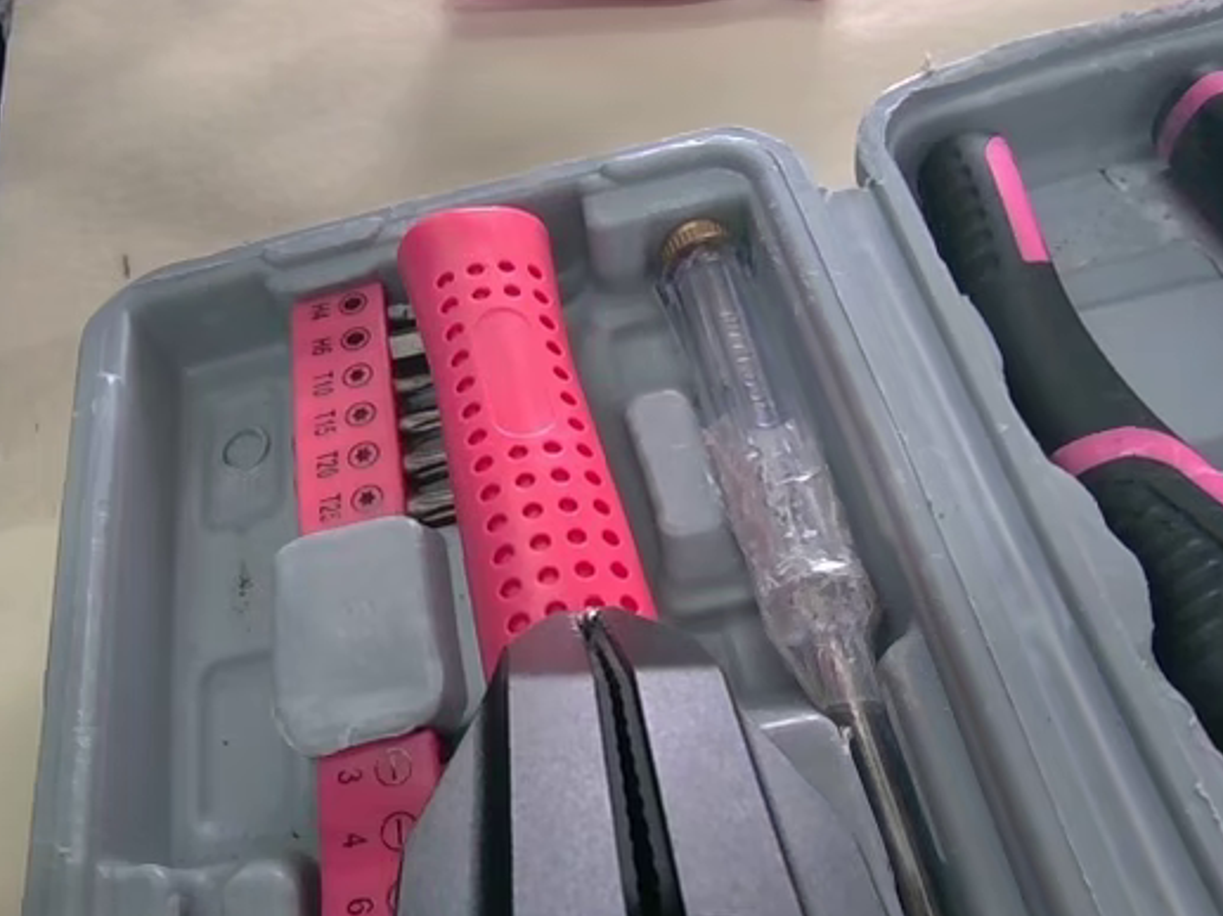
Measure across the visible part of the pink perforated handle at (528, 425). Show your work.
Actual span ≈ 2.0 cm
Edge pixels: (447, 446), (587, 411)
Apparent span = √((587 - 447)² + (446 - 411)²) = 144 px
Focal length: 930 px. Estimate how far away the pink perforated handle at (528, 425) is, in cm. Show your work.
Depth = focal length × actual span / apparent span = 930 × 2.0 / 144 = 12.9 cm
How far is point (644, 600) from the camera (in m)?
0.113
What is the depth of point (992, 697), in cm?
10.6
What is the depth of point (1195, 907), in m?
0.093
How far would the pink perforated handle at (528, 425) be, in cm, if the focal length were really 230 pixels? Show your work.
Depth = focal length × actual span / apparent span = 230 × 2.0 / 144 = 3.2 cm
